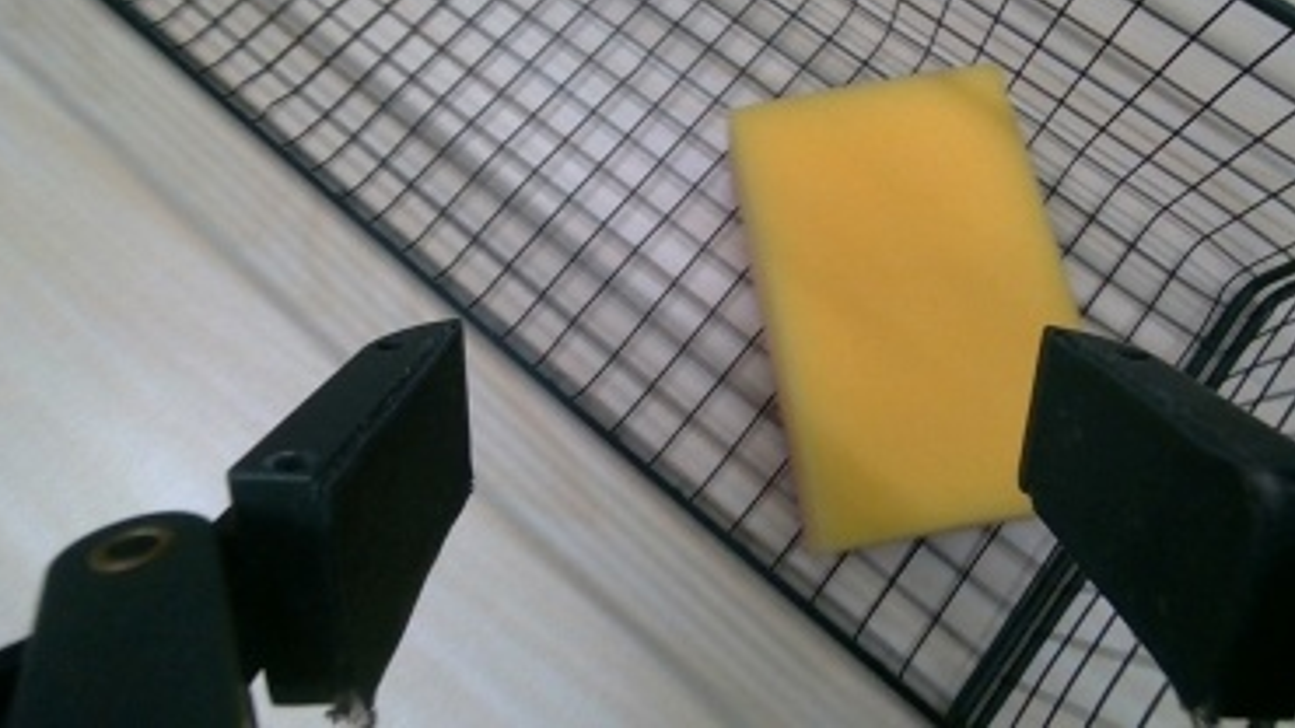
At which pixel can you see a yellow sponge, and how far away, in millimeters?

901,299, 179 mm

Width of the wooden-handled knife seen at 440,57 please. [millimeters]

I can't answer that: there isn't a wooden-handled knife in the photo.

